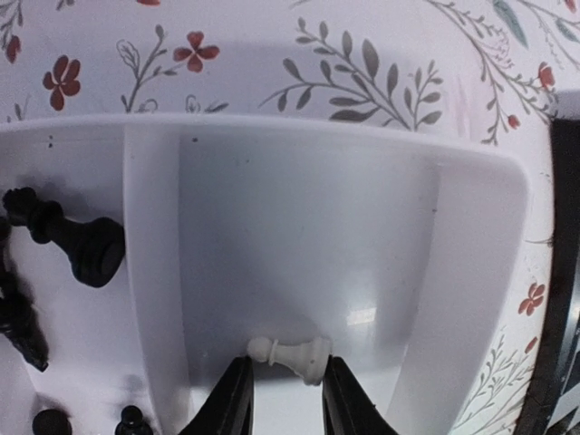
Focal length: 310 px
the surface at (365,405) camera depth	6.4cm
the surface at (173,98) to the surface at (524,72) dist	12.1cm
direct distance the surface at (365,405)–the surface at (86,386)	10.5cm
